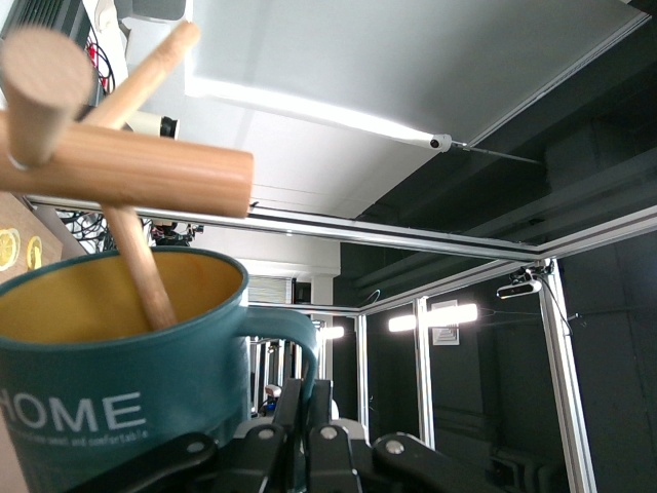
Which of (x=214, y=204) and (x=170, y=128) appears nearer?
(x=214, y=204)

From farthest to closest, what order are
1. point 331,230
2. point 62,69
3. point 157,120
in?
point 157,120 → point 331,230 → point 62,69

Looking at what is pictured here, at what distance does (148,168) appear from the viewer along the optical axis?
0.398ft

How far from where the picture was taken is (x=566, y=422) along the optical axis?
3.079ft

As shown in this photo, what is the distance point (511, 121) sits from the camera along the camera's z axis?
140.16 inches

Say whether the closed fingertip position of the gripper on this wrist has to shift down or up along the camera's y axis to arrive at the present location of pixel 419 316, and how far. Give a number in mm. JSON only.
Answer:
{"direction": "down", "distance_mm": 205}

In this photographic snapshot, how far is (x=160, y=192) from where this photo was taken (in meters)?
0.126

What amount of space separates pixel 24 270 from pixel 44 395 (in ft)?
2.360

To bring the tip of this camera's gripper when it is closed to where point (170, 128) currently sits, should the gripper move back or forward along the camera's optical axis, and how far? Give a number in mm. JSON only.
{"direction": "forward", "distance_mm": 923}

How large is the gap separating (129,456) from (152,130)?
1116 millimetres

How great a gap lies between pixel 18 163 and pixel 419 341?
1.585 m

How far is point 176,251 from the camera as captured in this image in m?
0.172

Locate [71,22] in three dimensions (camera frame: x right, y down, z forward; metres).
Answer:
(-0.439, -0.385, 0.665)

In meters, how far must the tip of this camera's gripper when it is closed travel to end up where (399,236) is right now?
0.759

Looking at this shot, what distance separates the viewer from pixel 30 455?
0.333ft

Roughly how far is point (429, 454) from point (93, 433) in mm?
86

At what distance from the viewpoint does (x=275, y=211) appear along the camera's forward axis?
31.86 inches

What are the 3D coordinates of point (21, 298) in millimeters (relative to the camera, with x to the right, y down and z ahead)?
(-102, 16, 129)

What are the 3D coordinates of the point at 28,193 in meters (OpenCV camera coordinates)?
(-0.092, -0.017, 0.119)

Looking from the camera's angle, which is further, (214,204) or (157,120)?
(157,120)

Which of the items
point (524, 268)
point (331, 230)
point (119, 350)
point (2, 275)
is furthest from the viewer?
point (524, 268)

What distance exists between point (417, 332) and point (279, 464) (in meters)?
1.557

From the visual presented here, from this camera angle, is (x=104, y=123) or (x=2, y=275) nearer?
(x=104, y=123)

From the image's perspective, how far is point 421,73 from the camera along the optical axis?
3.077 meters

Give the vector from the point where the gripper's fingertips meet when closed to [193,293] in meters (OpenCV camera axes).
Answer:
(-0.051, -0.043, 0.012)

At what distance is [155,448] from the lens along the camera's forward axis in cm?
10.8

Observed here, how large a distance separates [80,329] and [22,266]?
25.78 inches
